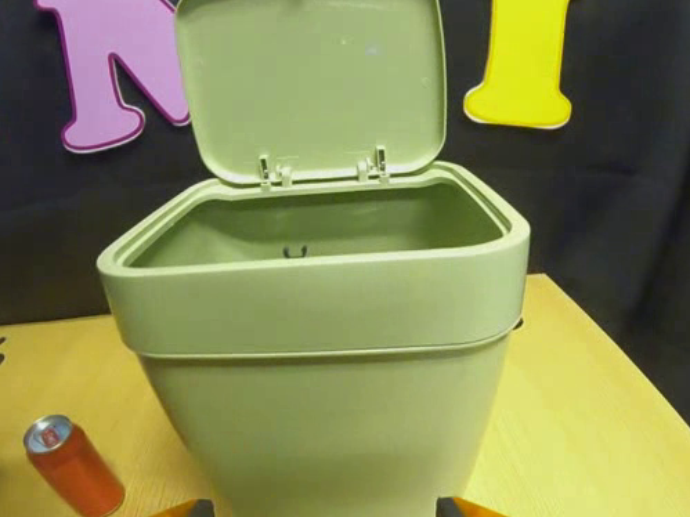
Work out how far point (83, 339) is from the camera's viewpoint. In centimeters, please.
Point (83, 339) sits about 65.2 cm away.
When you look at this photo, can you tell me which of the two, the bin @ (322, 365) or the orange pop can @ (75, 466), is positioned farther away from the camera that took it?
It would be the orange pop can.
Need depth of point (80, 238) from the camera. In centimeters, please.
Roughly 58.6 cm from the viewpoint.
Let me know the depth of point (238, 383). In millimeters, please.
190 mm or so.
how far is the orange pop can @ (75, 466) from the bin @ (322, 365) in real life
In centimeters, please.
That's roughly 28.3 cm.
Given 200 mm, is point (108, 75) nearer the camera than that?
No
